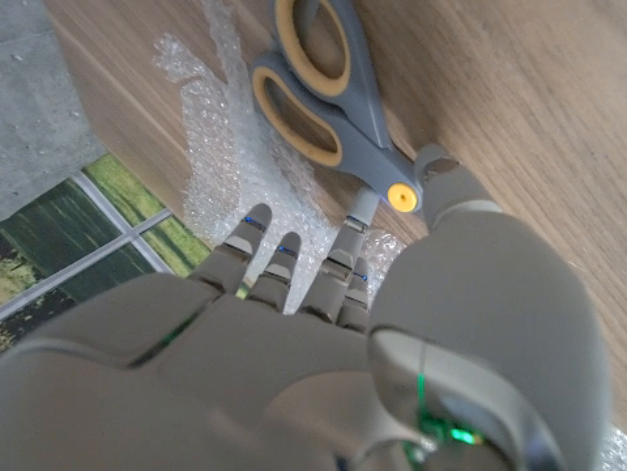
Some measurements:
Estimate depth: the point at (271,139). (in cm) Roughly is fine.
21 cm

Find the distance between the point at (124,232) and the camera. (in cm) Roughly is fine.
43 cm

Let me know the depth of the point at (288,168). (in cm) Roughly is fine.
21 cm

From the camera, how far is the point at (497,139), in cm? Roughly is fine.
11 cm

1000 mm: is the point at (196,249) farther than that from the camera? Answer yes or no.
No

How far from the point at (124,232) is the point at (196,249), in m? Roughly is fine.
0.09 m

